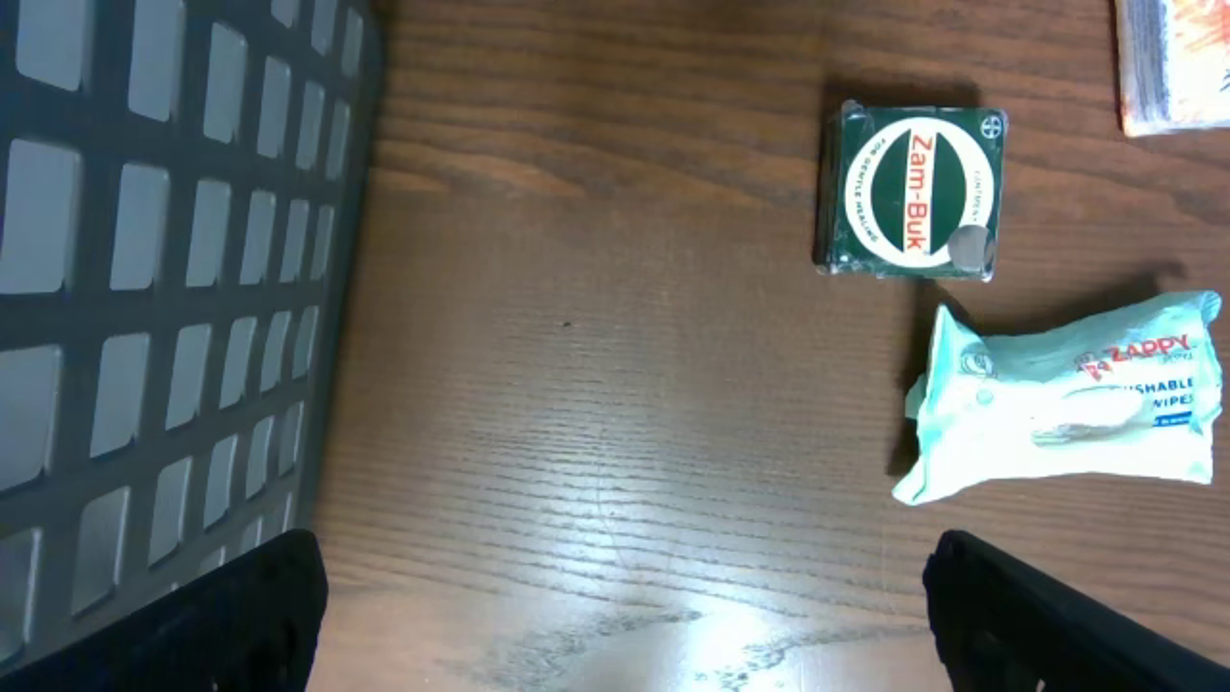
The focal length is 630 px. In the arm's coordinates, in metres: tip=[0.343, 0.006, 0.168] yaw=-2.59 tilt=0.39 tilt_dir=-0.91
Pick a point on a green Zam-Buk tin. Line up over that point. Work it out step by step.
Green Zam-Buk tin: at (911, 160)
Spot straight below the gripper: (634, 396)
Gap right in the picture ~ 0.103 m
Gap up in the picture ~ 0.095 m
Picture right, in the arm's axes = (cos(yaw), sin(yaw)) = (cos(-2.59), sin(-2.59)) = (-0.852, -0.524)
Picture up, in the arm's axes = (-sin(yaw), cos(yaw)) = (0.524, -0.852)
Move = gap right * picture right + gap up * picture up = 0.103 * (-0.852, -0.524) + 0.095 * (0.524, -0.852) = (-0.038, -0.135) m
Target = tip + move = (0.343, 0.006) + (-0.038, -0.135) = (0.305, -0.129) m
Distance to move = sqrt((-0.038)**2 + (-0.135)**2) = 0.140 m
Lined up before the move (within 0.02 m)? 0.140 >= 0.02, so no
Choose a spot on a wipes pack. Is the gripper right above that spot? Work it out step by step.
Wipes pack: at (1086, 396)
Spot straight below the gripper: (634, 396)
Gap right in the picture ~ 0.165 m
Gap up in the picture ~ 0.009 m
Picture right, in the arm's axes = (cos(yaw), sin(yaw)) = (cos(-2.59), sin(-2.59)) = (-0.852, -0.524)
Picture up, in the arm's axes = (-sin(yaw), cos(yaw)) = (0.524, -0.852)
Move = gap right * picture right + gap up * picture up = 0.165 * (-0.852, -0.524) + 0.009 * (0.524, -0.852) = (-0.136, -0.094) m
Target = tip + move = (0.343, 0.006) + (-0.136, -0.094) = (0.207, -0.088) m
Distance to move = sqrt((-0.136)**2 + (-0.094)**2) = 0.165 m
Lined up (within 0.02 m)? 0.165 >= 0.02, so no
